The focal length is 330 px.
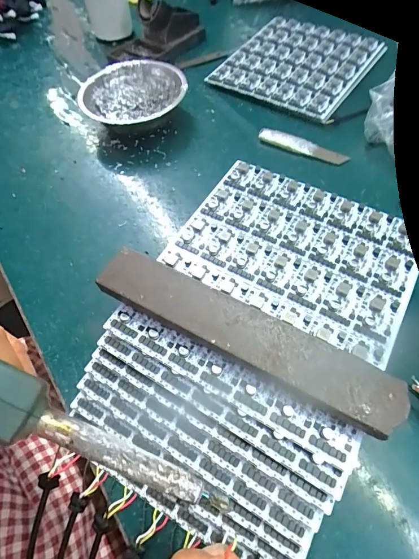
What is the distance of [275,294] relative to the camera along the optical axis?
0.239 meters

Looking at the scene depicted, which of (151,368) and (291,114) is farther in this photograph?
(291,114)

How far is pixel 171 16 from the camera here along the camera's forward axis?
451mm

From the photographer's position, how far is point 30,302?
0.298 meters

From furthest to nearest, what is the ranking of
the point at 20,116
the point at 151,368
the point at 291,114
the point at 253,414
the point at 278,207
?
the point at 20,116, the point at 291,114, the point at 278,207, the point at 151,368, the point at 253,414

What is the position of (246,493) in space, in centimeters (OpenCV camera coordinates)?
(2.2, 12.9, 20.0)

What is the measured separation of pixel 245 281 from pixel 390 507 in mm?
173

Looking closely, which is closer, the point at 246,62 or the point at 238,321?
the point at 238,321

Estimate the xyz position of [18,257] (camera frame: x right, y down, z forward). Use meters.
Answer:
(-0.189, -0.022, 0.328)

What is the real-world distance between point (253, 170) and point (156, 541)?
292 millimetres

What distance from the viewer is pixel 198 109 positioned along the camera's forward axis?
418mm

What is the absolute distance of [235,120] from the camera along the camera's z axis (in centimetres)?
41.0

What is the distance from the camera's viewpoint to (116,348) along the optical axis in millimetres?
231

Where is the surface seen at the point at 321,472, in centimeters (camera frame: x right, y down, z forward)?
(6.3, 10.9, 18.7)

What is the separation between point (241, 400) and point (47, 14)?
0.715 metres

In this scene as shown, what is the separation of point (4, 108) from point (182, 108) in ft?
0.836

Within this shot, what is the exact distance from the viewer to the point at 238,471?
0.202 metres

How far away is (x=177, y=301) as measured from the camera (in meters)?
0.218

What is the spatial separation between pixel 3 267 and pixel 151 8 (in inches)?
15.02

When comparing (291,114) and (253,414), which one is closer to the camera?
(253,414)

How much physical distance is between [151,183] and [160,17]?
9.66 inches

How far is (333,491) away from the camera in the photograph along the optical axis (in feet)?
0.606

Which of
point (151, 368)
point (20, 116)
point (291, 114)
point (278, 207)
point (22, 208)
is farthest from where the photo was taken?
point (20, 116)
